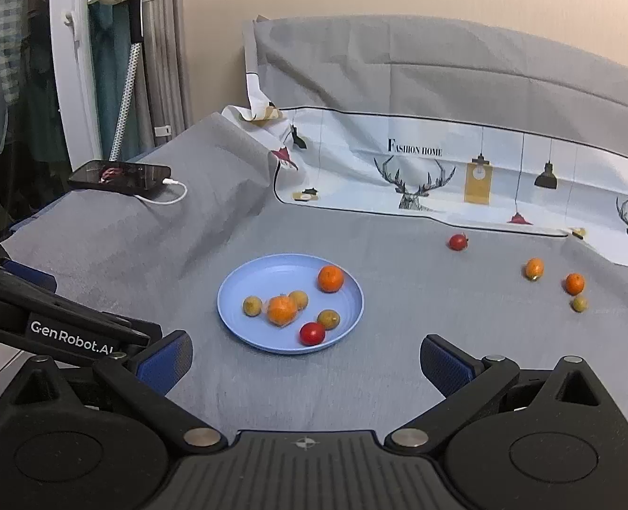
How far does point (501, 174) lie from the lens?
27.61 inches

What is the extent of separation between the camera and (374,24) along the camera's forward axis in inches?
26.77

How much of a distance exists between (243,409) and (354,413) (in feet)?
0.394

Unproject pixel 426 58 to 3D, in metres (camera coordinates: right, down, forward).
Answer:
(0.252, -0.435, 0.667)

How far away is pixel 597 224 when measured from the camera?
0.630m

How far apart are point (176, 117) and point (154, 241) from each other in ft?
2.591

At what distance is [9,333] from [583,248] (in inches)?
31.84

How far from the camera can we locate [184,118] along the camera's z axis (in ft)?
3.643

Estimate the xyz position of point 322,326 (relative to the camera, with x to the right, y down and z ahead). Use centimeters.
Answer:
(1.1, 9.0, 44.1)

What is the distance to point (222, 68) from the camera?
39.87 inches

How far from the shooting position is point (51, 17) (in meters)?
0.695

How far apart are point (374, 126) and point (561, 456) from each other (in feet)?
2.580

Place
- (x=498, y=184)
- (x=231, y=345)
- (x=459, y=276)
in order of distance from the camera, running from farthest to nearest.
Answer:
1. (x=498, y=184)
2. (x=459, y=276)
3. (x=231, y=345)

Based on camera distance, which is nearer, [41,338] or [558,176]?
[41,338]

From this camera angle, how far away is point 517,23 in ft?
2.130

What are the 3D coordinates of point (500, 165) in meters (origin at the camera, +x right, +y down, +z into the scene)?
(0.417, -0.199, 0.694)

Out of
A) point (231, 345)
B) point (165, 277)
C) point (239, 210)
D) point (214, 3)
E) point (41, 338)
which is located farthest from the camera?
point (214, 3)

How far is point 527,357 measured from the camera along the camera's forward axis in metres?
0.397

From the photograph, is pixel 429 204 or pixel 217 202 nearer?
pixel 217 202

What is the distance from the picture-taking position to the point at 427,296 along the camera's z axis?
51.1 centimetres

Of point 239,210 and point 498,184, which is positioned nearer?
point 239,210

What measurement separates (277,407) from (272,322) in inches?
4.98

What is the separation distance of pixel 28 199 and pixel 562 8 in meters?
2.256
